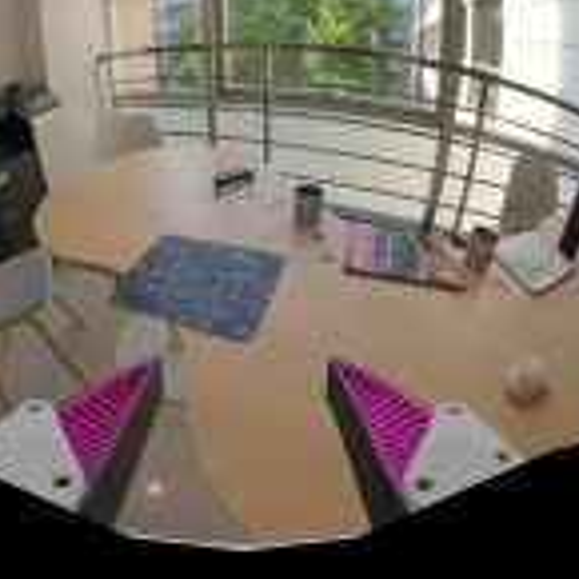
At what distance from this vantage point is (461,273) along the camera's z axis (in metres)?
0.730

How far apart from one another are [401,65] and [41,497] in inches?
85.96

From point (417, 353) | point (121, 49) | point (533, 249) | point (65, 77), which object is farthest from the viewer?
point (121, 49)

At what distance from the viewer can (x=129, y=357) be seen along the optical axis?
1.404 m

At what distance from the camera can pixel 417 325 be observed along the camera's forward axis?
0.621m

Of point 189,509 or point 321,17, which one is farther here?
point 321,17

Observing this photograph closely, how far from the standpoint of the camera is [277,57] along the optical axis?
5.905 ft

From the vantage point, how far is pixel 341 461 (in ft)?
1.401

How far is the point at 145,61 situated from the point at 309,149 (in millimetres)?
1423

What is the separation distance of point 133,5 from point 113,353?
2498 millimetres

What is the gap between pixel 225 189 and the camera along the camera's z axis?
99.6cm

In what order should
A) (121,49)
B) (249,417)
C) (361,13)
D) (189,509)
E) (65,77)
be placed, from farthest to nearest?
1. (121,49)
2. (65,77)
3. (361,13)
4. (189,509)
5. (249,417)

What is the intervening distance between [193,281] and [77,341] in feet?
3.791

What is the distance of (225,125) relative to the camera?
2.237m

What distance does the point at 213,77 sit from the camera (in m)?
1.972

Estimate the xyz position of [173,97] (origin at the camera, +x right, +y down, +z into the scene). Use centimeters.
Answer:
(-82.5, -138.6, 217.1)

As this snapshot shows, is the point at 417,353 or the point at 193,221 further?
the point at 193,221

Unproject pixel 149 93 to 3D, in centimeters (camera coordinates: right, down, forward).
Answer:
(-104.0, -146.7, 219.5)

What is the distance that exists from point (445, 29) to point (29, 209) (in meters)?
2.580

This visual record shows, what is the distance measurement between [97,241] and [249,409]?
0.576 meters

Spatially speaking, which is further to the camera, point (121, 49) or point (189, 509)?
point (121, 49)

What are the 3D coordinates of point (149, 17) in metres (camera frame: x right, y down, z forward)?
(-0.990, -1.986, 1.847)

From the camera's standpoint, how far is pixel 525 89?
1.376m
